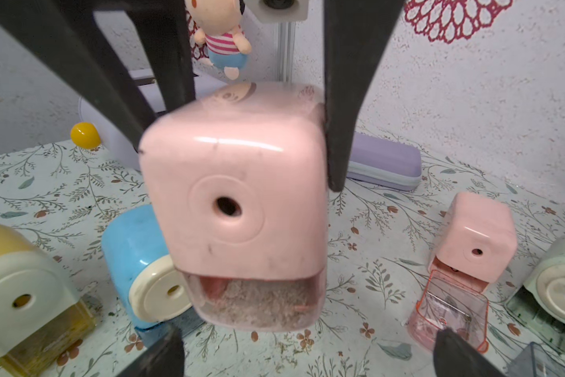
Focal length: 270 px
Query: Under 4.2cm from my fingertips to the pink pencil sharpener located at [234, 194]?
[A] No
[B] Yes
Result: A
